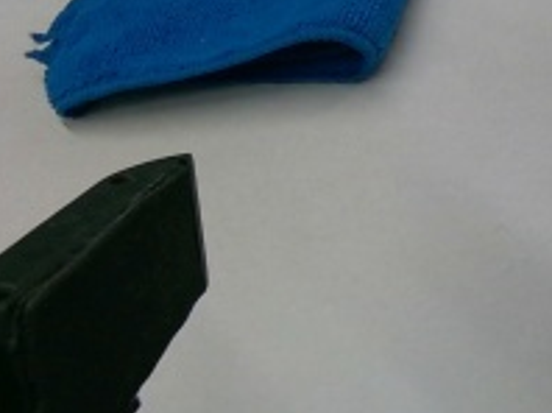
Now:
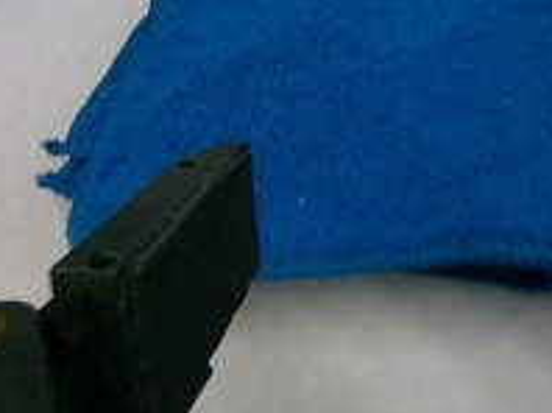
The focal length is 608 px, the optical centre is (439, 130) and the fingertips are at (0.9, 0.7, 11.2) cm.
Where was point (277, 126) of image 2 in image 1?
[192, 2]
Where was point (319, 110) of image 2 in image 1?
out of view
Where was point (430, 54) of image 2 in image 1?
out of view
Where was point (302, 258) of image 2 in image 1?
[196, 64]
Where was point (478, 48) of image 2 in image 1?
out of view
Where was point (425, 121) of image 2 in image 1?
out of view
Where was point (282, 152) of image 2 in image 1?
[194, 15]
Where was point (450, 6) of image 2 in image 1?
out of view
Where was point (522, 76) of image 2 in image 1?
out of view
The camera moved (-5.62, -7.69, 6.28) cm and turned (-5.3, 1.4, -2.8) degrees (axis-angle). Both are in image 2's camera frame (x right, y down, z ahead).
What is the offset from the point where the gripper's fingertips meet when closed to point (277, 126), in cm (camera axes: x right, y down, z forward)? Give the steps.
Match in image 1: (192, 2)
Lens distortion: small
Corrected for the turn = (192, 2) rotated by (5.3, -1.4, 2.8) degrees = (176, -73)
Parallax in y = -73 - 126 = -199 px
Pixels from centre = -73 - 130 = -203 px
Depth = (focal length × move down - pixels from centre × move ahead) / parallax = (608 × (-7.69) - (-203) × 6.28) / (-199) = (-4675.52 - (-1274.84)) / (-199) = -3400.68 / (-199) = 17.1 cm
Right of the camera = (x - centre x) × depth / focal length = (277 - 439) × 17.1 / 608 = -4.6 cm
Down from the camera = (y - centre y) × depth / focal length = (126 - 130) × 17.1 / 608 = -0.1 cm
From the fingertips = (right, down, depth) - fingertips = (-4.6, -0.1, 17.1) - (0.9, 0.7, 11.2) = (-5.5, -0.8, 5.9) cm
If I closed now, would that point be between the fingertips? no
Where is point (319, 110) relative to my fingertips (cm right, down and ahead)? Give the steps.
Match in image 1: out of view, so can't triangulate
Depth by eye ≈ 17.3 cm
Right of the camera = (x - centre x) × depth / focal length = (319 - 439) × 17.3 / 608 = -3.4 cm
Down from the camera = (y - centre y) × depth / focal length = (110 - 130) × 17.3 / 608 = -0.6 cm
From the fingertips = (right, down, depth) - fingertips = (-3.4, -0.6, 17.3) - (0.9, 0.7, 11.2) = (-4.3, -1.3, 6.1) cm
If I closed now, would that point be between the fingertips? no
